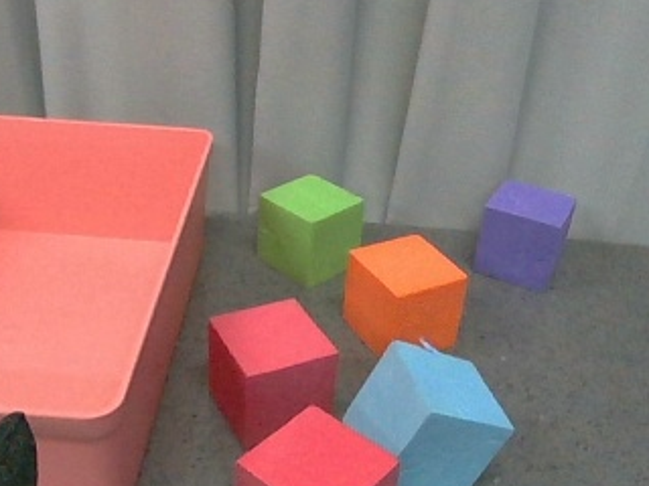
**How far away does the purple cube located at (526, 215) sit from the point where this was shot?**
Roughly 24.7 inches from the viewpoint.

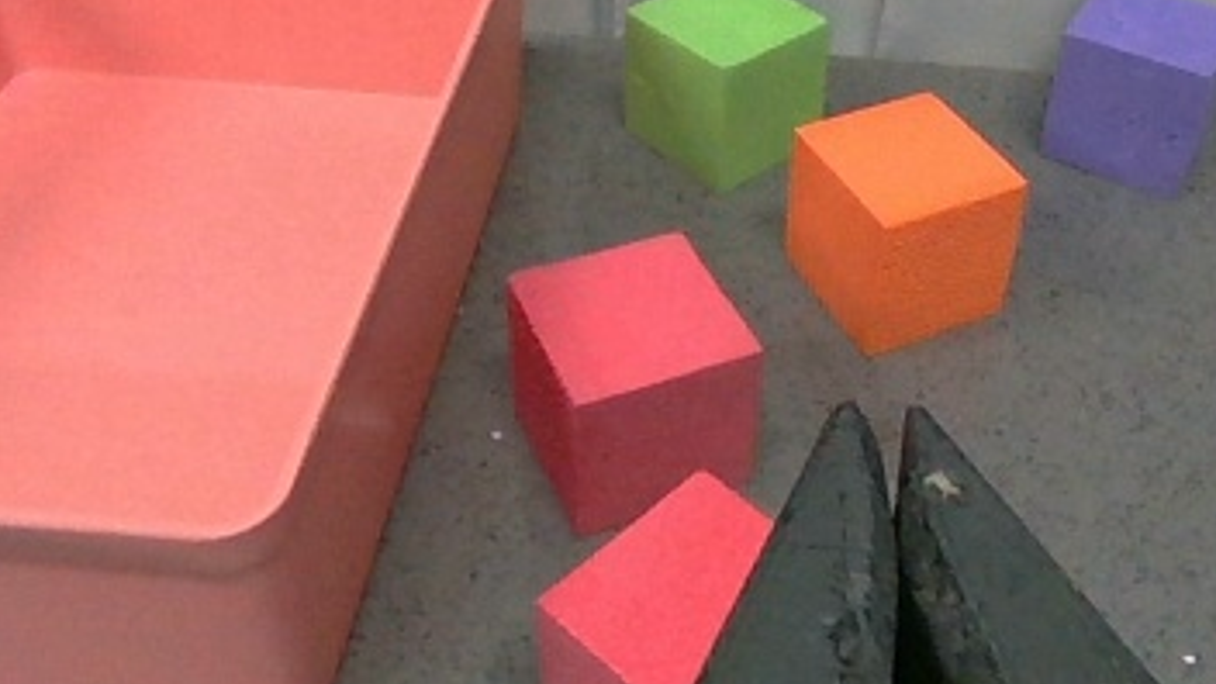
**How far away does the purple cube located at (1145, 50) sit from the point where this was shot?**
Roughly 21.7 inches from the viewpoint.

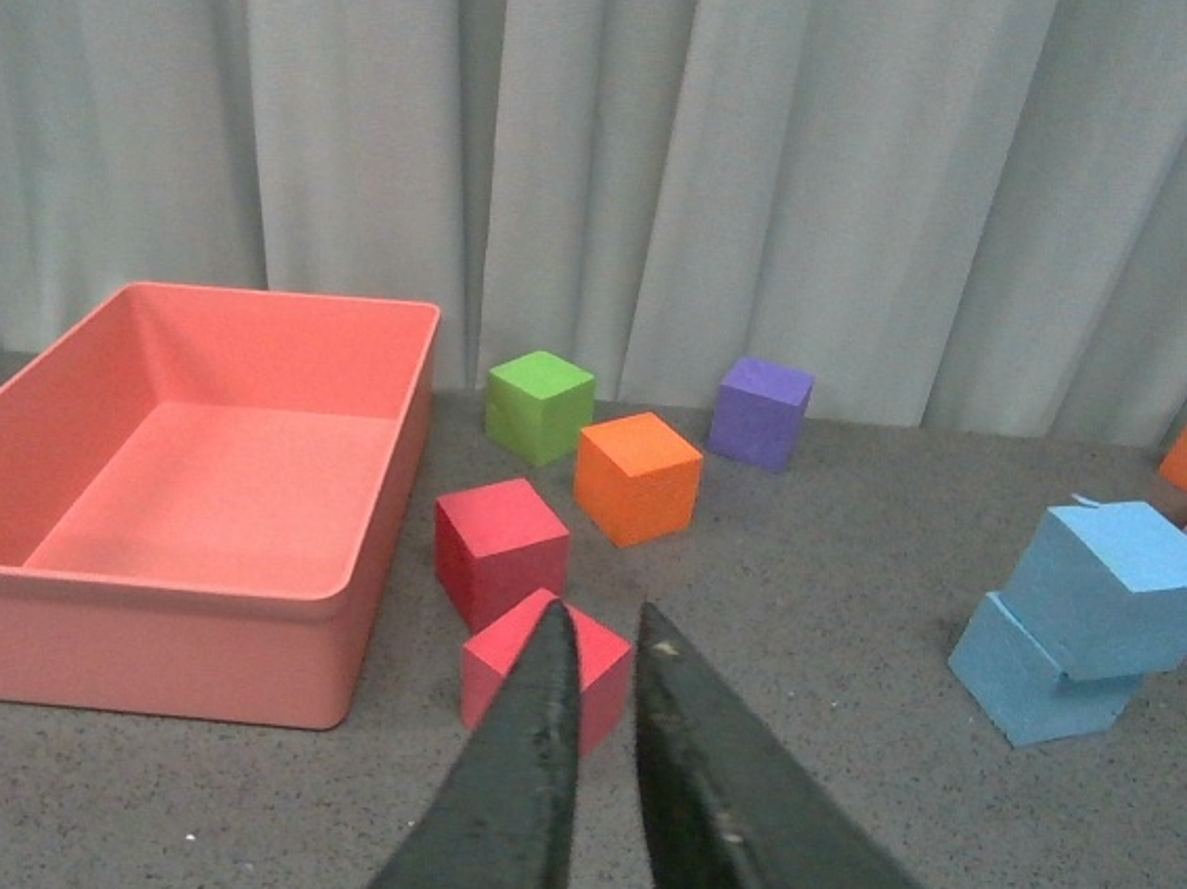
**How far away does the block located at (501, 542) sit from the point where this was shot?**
Roughly 18.4 inches from the viewpoint.

